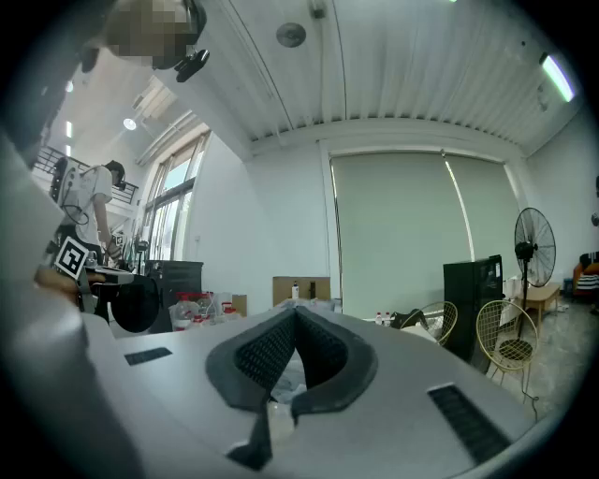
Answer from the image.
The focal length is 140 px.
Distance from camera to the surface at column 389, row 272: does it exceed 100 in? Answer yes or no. No
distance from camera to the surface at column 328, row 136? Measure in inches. 65 in
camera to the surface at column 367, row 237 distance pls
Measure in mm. 1489 mm
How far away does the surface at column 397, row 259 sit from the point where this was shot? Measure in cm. 136 cm
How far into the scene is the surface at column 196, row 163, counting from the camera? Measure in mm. 3191 mm
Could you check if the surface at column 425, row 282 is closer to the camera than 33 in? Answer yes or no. No
